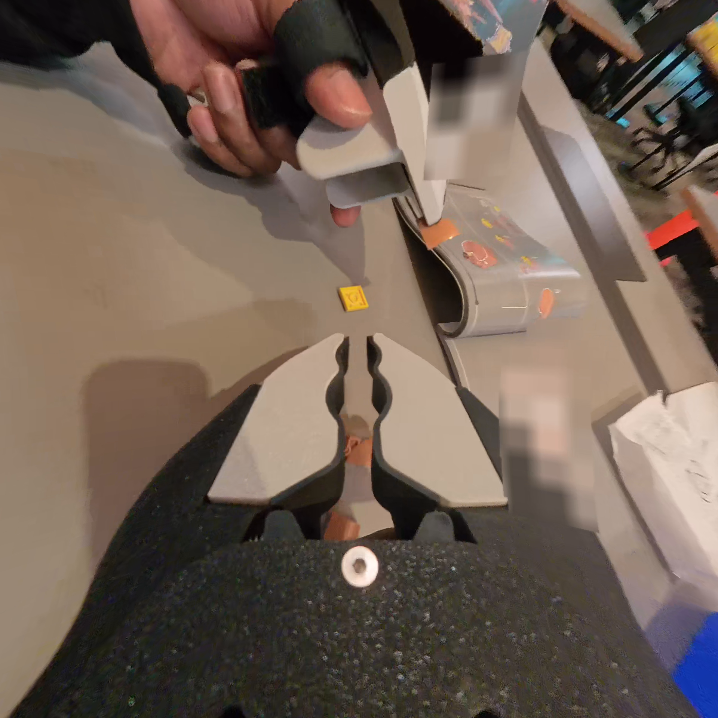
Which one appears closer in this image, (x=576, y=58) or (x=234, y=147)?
(x=234, y=147)

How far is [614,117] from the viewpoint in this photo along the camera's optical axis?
3.430 meters

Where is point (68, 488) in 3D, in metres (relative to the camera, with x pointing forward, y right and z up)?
(0.122, -0.117, -0.052)

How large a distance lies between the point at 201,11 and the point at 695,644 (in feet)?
1.586

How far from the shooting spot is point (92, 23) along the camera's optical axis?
0.136 m

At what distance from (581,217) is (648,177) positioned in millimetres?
4464

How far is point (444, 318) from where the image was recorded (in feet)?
0.768

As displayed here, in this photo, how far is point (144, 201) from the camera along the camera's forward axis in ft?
0.563

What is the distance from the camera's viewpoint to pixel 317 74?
116 mm

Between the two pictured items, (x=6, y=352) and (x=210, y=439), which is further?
(x=6, y=352)

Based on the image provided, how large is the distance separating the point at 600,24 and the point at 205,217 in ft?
8.422

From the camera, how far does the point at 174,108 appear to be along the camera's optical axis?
16.1cm

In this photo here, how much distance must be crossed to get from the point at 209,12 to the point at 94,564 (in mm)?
229

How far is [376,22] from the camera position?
0.113 meters

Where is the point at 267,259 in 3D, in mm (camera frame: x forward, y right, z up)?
(191, -58, 63)

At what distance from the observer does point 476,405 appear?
8.9 centimetres

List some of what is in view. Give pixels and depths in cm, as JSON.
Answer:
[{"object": "small yellow tile", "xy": [352, 298], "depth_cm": 20.4}, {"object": "open instruction booklet", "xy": [505, 303], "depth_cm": 21.0}]

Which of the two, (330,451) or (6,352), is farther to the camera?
(6,352)
